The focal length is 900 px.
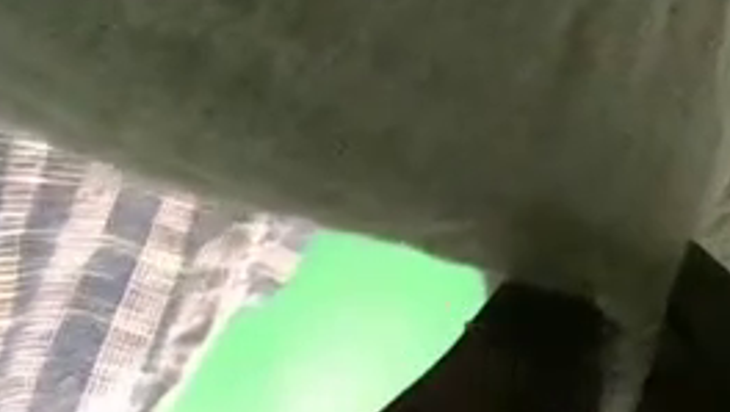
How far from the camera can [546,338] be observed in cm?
7.2

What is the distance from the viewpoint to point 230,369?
0.322 metres

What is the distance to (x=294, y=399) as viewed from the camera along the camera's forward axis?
1.117 feet

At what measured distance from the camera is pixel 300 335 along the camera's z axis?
32.0 centimetres

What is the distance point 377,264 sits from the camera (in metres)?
0.308
